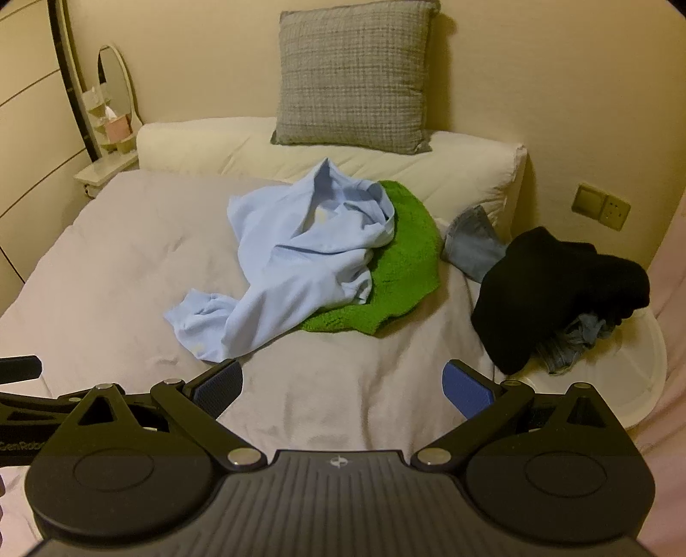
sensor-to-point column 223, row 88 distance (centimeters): 87
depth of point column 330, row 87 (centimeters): 61
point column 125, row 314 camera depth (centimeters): 56
